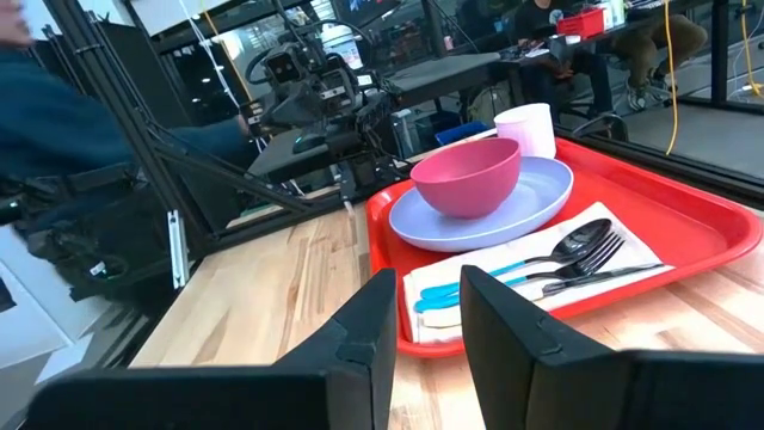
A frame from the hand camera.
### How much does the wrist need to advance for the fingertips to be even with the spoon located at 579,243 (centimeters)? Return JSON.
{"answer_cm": 25.6}

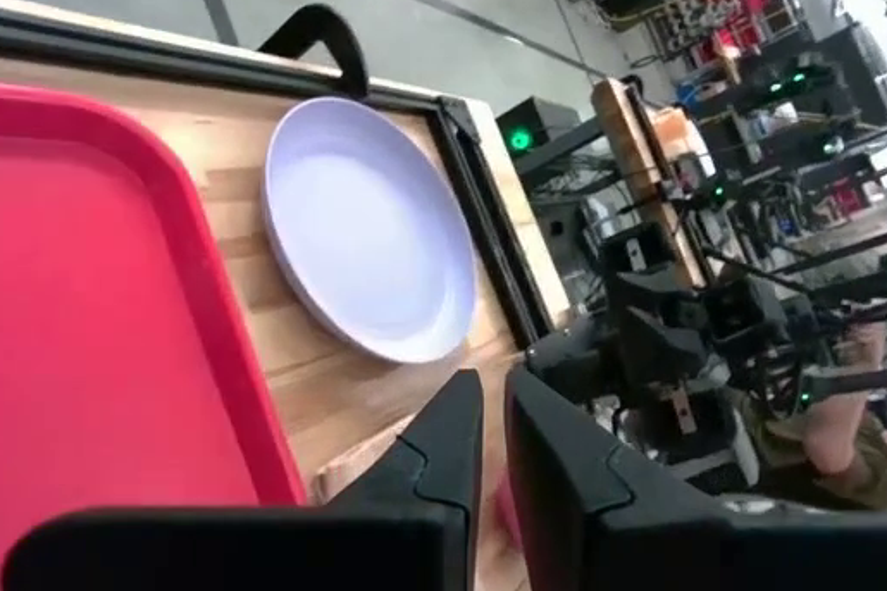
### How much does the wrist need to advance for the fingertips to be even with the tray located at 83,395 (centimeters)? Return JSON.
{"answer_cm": 17.1}

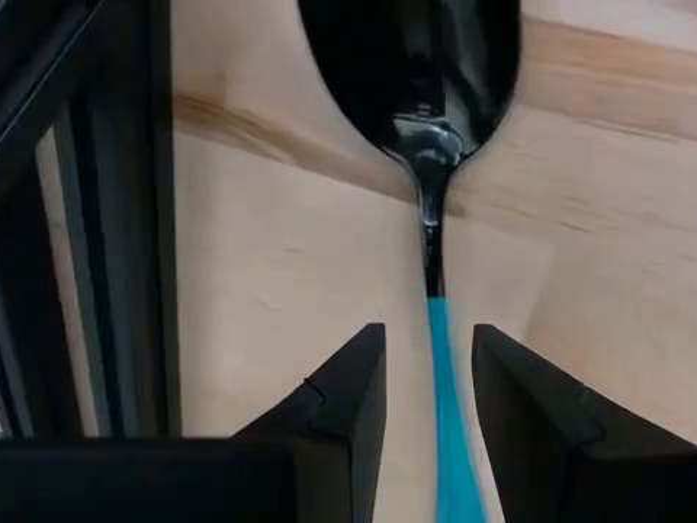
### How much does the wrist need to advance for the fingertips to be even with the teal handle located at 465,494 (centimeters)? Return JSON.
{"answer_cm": 2.5}

